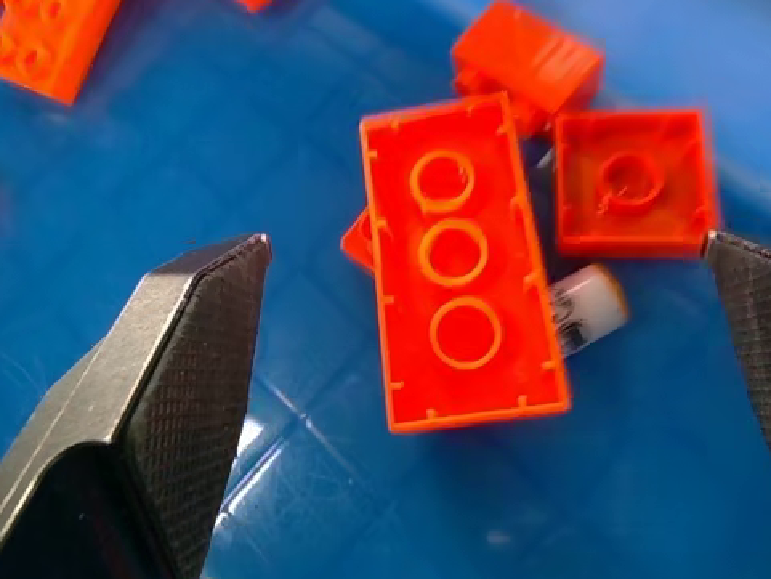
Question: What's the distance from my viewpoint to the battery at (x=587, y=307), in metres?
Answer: 0.133 m

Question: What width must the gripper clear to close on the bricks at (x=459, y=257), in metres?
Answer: 0.033 m

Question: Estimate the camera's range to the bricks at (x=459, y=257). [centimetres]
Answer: 12.9 cm

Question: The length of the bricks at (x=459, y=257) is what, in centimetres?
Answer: 6.4 cm

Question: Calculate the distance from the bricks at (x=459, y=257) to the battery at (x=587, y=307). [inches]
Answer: 1.2 in

